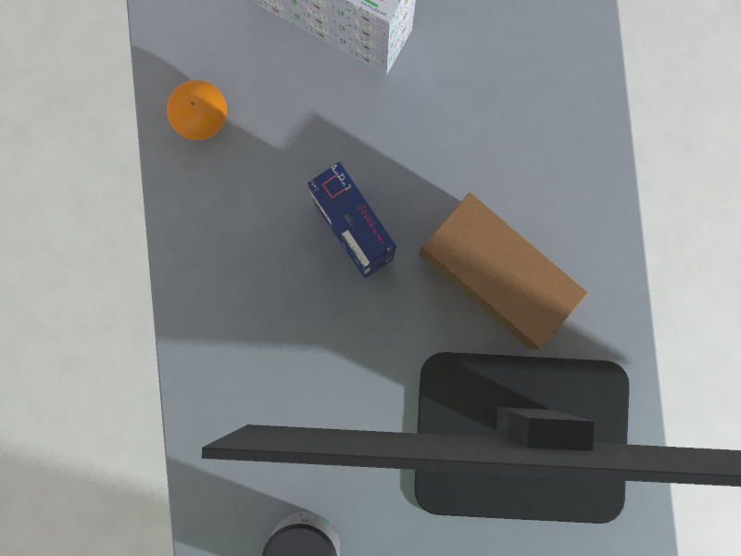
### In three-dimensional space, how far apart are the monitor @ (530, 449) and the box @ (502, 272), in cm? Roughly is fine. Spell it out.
twenty-five centimetres

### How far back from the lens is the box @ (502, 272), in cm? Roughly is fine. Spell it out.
one hundred thirty centimetres

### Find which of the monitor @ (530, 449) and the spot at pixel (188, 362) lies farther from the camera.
the spot at pixel (188, 362)

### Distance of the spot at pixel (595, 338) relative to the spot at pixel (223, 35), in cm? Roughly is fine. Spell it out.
fifty-one centimetres

